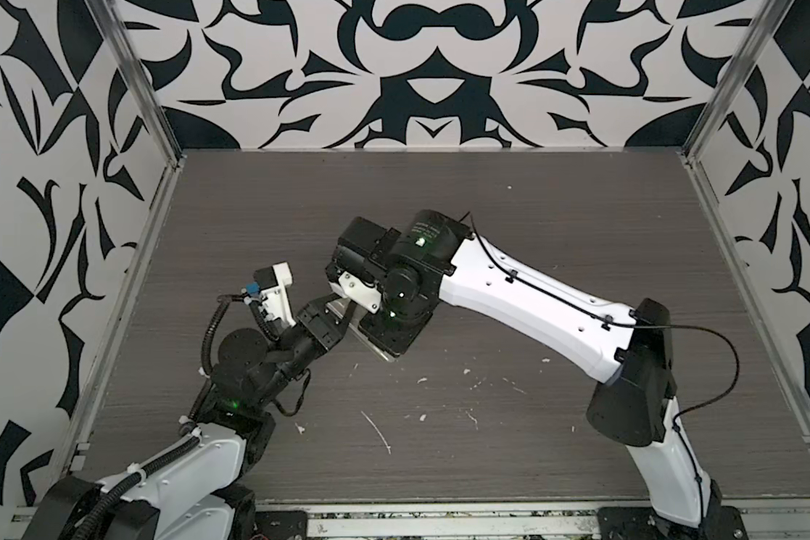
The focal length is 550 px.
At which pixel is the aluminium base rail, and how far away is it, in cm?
(804, 538), 77.4 cm
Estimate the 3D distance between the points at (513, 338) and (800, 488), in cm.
61.5
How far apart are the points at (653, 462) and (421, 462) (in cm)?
35.5
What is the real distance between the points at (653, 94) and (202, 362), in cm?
101.8
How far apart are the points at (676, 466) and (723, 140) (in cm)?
82.8
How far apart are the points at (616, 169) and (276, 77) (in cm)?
76.7
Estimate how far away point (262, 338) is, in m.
0.649
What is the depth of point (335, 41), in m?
1.060
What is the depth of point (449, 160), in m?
1.234
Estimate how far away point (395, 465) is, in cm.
82.0
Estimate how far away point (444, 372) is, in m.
0.913
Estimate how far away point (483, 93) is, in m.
1.166
